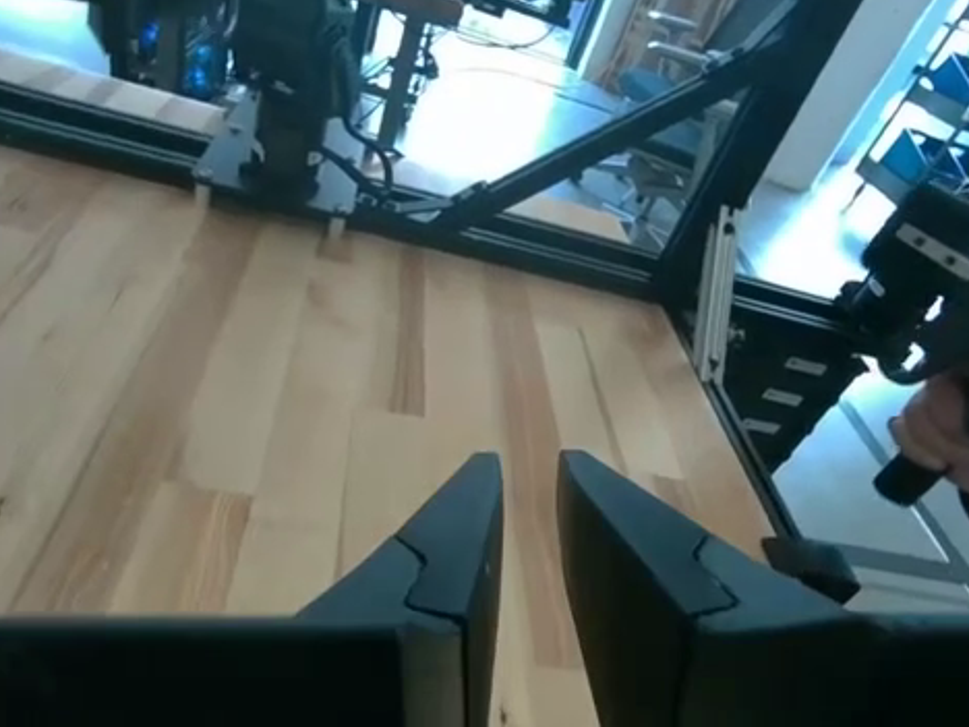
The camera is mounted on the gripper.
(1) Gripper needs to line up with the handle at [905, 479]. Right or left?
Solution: right
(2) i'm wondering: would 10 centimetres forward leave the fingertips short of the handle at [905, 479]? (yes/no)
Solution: yes
